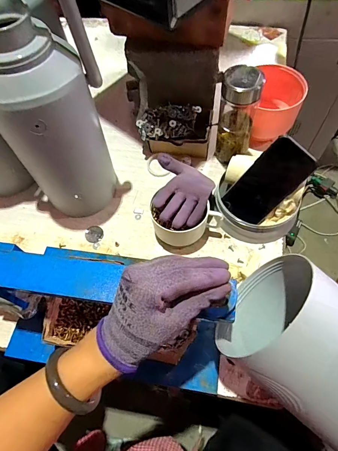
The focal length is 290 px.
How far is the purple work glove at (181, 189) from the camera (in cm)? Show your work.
Endpoints: (176, 159), (176, 229)
Actual size ≈ 12.9 cm
Apparent size = 229 − 159 = 70 px
Distance from the camera = focal length × actual size / apparent size = 290 × 12.9 / 70 = 53.4 cm
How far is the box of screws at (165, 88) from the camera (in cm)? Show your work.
Endpoints: (172, 45), (172, 154)
Actual size ≈ 23.5 cm
Apparent size = 154 − 45 = 109 px
Distance from the camera = focal length × actual size / apparent size = 290 × 23.5 / 109 = 62.5 cm
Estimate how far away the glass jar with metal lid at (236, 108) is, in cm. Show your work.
Endpoints: (229, 67), (227, 164)
Actual size ≈ 19.5 cm
Apparent size = √((229 − 227)² + (164 − 67)²) = 97 px
Distance from the camera = focal length × actual size / apparent size = 290 × 19.5 / 97 = 58.3 cm
